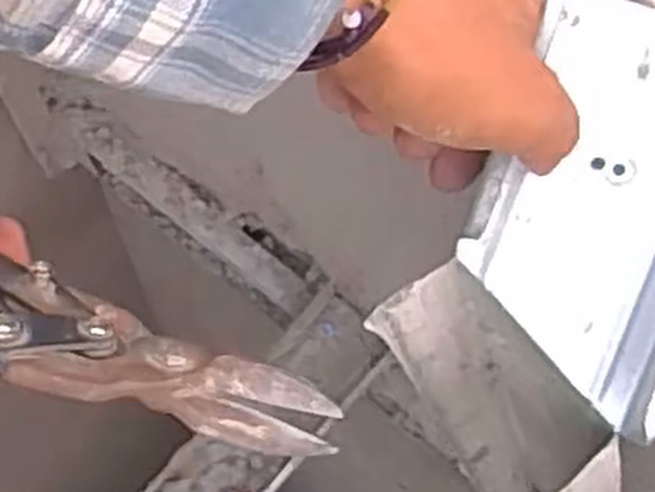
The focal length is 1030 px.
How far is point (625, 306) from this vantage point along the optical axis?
0.363 meters

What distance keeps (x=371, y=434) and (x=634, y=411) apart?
97.8 cm

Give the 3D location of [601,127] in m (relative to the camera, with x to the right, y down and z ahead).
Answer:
(0.093, -0.040, 0.359)

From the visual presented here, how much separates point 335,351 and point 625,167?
1.932 feet

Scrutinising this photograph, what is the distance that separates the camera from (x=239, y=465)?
2.875ft

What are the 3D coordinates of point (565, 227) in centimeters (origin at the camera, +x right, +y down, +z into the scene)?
(8.2, -0.6, 36.2)

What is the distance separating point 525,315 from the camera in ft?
1.200

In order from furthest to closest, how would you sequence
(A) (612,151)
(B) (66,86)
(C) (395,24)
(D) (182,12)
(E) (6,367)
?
(B) (66,86)
(A) (612,151)
(E) (6,367)
(C) (395,24)
(D) (182,12)

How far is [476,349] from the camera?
439 mm

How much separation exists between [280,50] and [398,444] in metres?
1.120

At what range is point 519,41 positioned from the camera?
0.298 m

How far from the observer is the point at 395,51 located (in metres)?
0.268

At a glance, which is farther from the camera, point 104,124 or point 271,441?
point 104,124

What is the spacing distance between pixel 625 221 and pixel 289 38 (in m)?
0.162

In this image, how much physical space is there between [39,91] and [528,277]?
691mm

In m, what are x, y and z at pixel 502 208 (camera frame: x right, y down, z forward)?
(0.060, -0.013, 0.361)

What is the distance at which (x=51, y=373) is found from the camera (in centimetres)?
29.5

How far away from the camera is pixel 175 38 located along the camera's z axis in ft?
0.792

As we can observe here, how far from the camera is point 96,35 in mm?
236

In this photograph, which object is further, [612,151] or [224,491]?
[224,491]

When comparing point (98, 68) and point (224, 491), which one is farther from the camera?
point (224, 491)

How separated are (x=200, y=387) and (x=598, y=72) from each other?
17.2cm

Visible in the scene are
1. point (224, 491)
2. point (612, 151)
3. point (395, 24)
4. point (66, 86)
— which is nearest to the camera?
point (395, 24)
